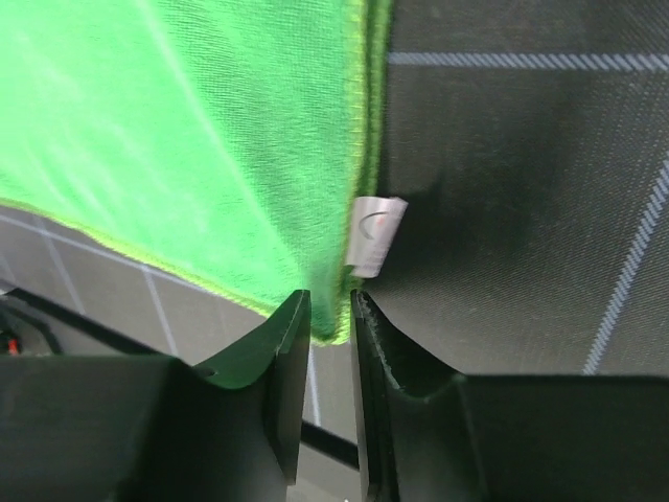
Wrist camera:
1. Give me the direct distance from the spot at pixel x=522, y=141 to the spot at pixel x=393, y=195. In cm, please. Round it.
approx. 4cm
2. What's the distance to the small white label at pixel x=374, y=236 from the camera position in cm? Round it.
approx. 13cm
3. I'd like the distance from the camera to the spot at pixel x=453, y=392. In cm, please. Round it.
approx. 4cm
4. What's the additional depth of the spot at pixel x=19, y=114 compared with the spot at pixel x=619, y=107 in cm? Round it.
approx. 10cm
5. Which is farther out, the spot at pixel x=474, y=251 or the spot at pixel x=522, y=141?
the spot at pixel x=474, y=251
